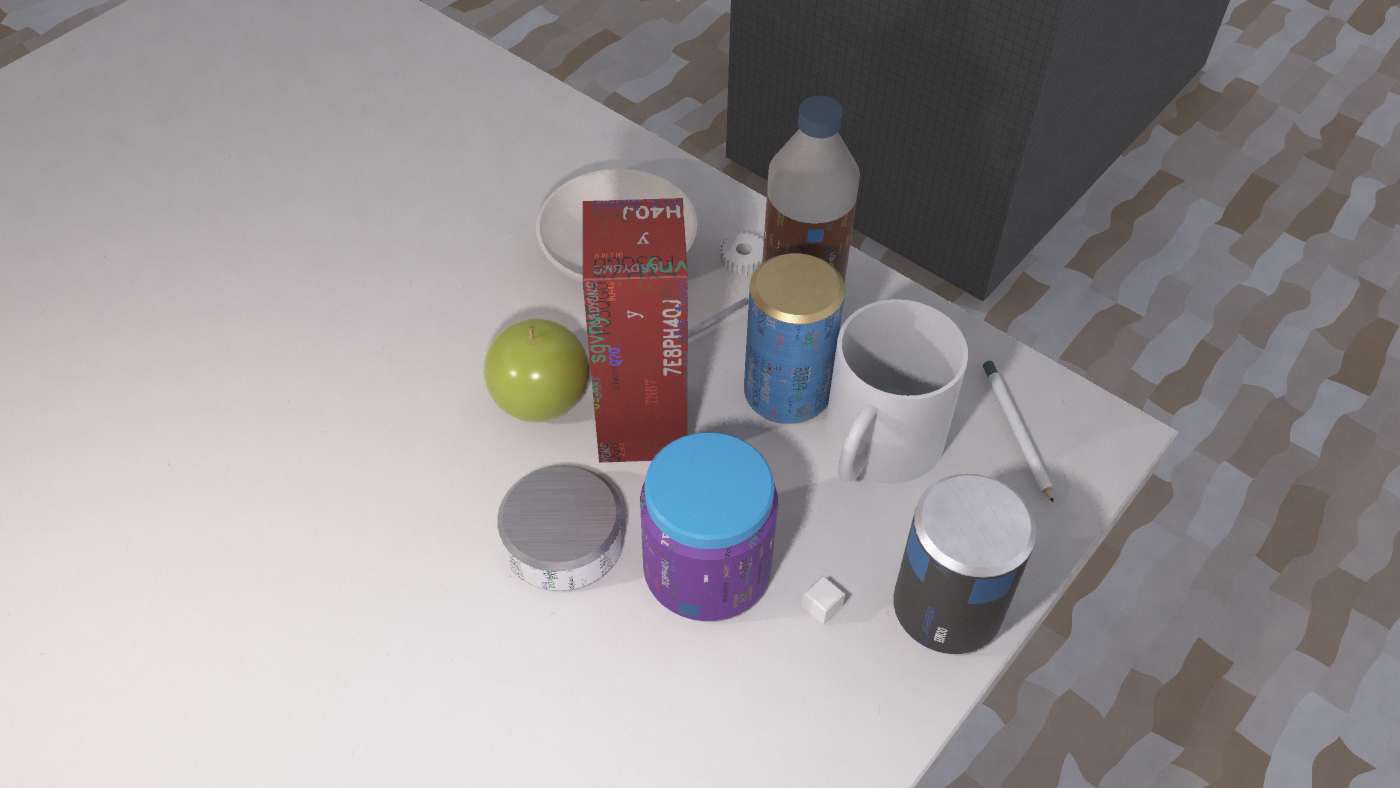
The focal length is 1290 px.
Relative to the camera, is the box located at (636, 324) farther off than the spot at (1349, 43)? (Y/N) -> N
Work out how far the can located at (792, 337) is from the box located at (636, 324). -> around 12.0 cm
Which one is less deep in the scene, the can located at (792, 337) or the gear located at (739, 246)? -> the can
What margin of depth does the spot at (1070, 621) have over the spot at (766, 570)? -> around 87.6 cm
I'd like the distance from the camera to the spot at (997, 509). -> around 78.8 cm
How far away from the viewer does the spot at (723, 474) sit? -> around 80.8 cm
